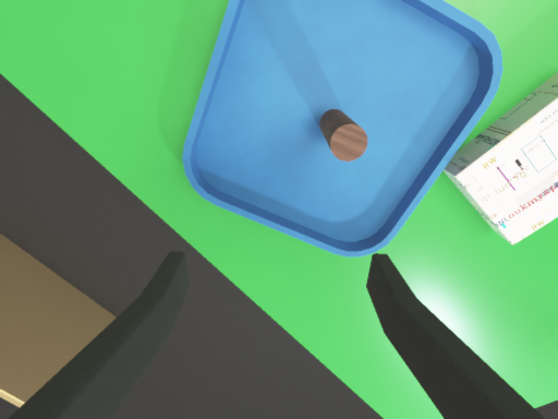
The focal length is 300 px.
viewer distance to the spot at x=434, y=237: 33.1 centimeters
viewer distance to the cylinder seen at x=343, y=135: 20.4 centimeters
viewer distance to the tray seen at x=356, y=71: 26.1 centimeters
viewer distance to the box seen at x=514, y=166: 26.2 centimeters
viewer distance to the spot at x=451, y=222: 32.3 centimeters
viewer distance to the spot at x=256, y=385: 171.1 centimeters
